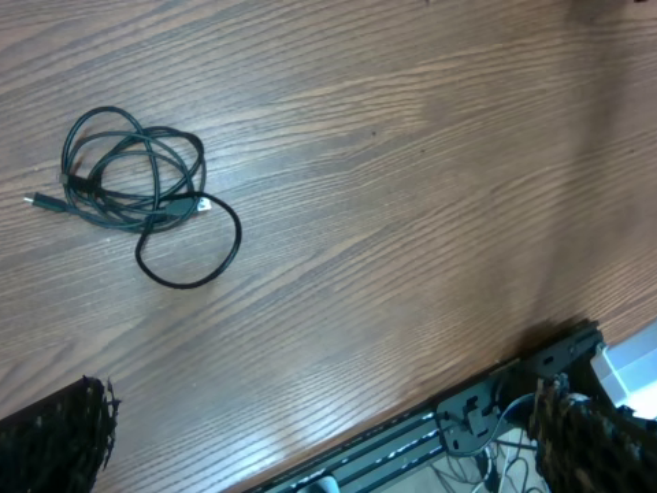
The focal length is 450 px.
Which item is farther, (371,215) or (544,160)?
(544,160)

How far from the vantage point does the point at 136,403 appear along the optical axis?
1.397 feet

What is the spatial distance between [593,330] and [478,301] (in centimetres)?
16.0

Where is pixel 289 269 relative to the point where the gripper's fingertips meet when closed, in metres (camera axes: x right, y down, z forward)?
(-0.040, -0.010, 0.373)

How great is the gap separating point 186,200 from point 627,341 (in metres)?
0.41

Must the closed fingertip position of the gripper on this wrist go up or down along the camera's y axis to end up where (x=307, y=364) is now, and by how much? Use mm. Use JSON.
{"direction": "down", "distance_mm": 92}

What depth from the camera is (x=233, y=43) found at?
45.3 cm

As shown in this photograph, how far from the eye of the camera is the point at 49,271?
405mm

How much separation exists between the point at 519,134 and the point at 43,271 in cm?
54.3

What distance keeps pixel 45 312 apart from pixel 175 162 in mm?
183

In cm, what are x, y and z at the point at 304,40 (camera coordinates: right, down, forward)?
(-2.6, -22.0, 47.4)

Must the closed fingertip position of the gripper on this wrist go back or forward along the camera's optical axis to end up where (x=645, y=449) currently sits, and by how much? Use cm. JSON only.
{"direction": "back", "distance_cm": 2.9}

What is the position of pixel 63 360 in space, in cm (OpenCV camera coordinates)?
(-24.5, 10.6, 40.8)

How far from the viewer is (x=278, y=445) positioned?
0.46 meters

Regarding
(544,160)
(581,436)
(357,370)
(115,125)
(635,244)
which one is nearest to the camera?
(581,436)

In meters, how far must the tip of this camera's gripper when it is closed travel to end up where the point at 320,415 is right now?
0.41

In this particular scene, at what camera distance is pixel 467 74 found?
1.736 feet

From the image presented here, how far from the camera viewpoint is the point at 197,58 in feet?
1.45

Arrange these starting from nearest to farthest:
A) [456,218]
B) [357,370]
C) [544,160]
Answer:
[357,370]
[456,218]
[544,160]

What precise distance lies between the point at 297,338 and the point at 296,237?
0.11 metres

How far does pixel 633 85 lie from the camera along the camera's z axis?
0.60 metres

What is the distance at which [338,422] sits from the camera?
0.48 m

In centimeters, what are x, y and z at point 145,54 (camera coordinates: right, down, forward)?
(-17.7, -18.7, 42.9)

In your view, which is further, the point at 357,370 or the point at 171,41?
the point at 357,370

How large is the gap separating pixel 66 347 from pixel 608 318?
0.64m

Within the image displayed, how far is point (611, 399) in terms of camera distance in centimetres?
37.5

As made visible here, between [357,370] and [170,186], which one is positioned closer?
[170,186]
